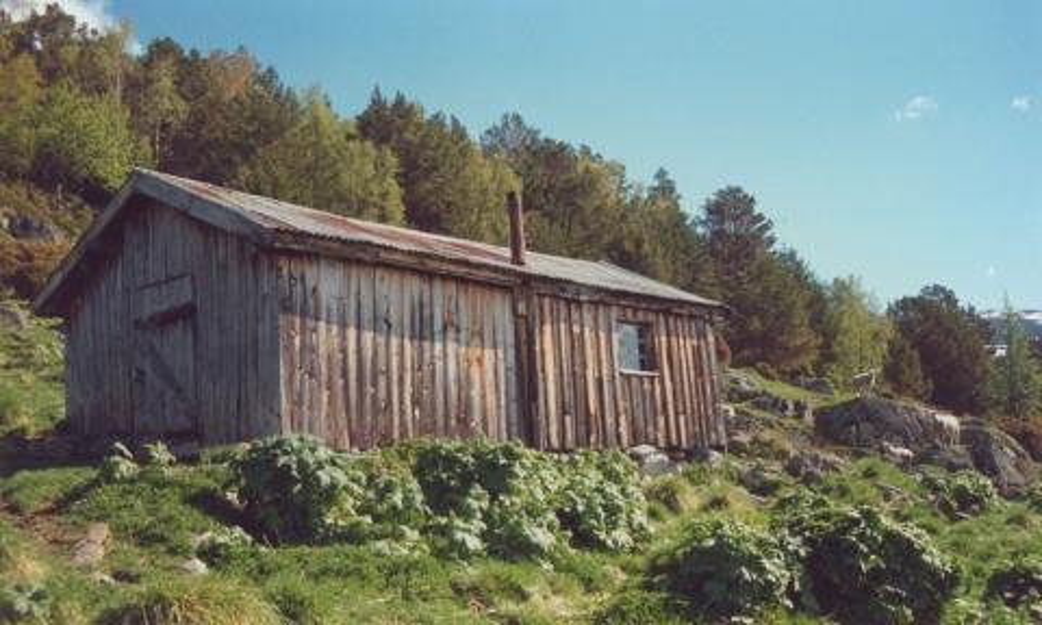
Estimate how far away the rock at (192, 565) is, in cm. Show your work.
Edges: (181, 563), (209, 572)
Actual size ~ 28.5 cm
Apparent size = sqrt((209 - 181)**2 + (572 - 563)**2) = 29 px
Focal length ~ 970 px
Depth = focal length * actual size / apparent size = 970 * 28.5 / 29 = 953.3 cm
